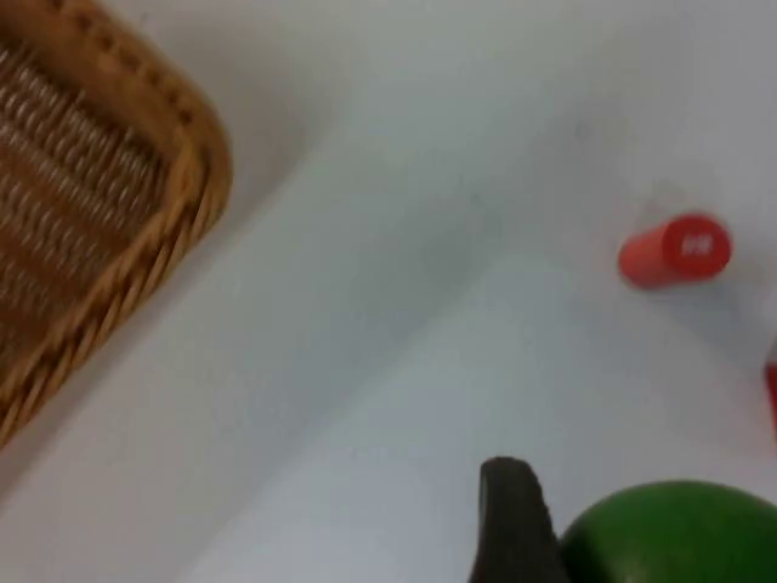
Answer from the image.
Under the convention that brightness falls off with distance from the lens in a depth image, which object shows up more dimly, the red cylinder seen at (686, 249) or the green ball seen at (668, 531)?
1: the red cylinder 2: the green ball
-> 1
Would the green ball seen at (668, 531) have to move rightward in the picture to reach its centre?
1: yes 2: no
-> 2
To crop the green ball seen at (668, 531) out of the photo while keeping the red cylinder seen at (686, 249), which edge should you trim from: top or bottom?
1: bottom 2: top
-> 1
